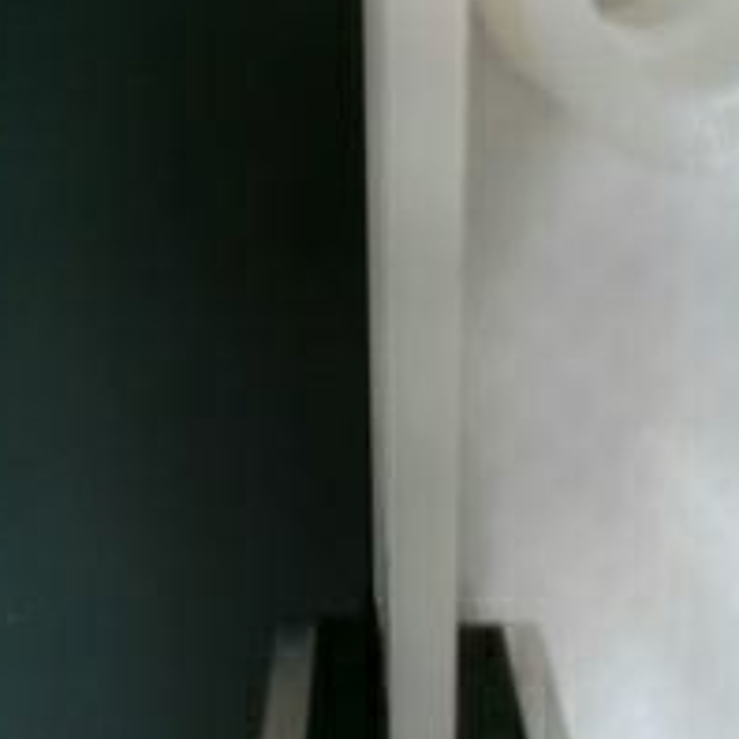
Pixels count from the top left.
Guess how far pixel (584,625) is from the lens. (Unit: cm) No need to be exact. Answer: Pixel (584,625) appears at a camera distance of 14cm.
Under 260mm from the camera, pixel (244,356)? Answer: Yes
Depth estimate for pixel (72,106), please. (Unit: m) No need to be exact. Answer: The camera sees pixel (72,106) at a depth of 0.13m.
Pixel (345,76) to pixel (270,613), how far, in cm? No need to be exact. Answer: Measured point to point, pixel (345,76) and pixel (270,613) are 7cm apart.
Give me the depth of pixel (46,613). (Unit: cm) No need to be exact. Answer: Pixel (46,613) appears at a camera distance of 14cm.
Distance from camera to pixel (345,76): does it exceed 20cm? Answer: No
